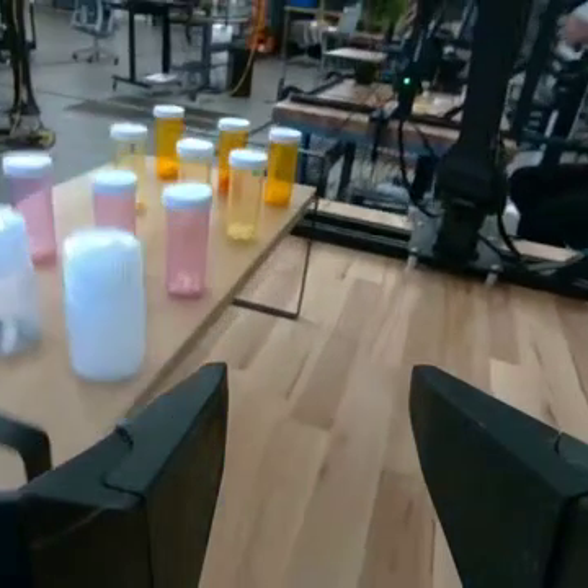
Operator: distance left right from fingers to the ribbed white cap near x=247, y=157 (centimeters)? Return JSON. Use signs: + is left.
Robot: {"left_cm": 3}
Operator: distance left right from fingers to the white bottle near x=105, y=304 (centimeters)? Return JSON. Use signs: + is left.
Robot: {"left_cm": 8}
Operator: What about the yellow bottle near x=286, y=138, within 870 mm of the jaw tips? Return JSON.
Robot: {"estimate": true}
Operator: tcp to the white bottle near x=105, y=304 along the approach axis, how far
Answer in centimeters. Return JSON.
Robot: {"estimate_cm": 10}
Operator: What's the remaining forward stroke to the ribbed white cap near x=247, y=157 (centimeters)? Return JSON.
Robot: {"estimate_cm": 27}
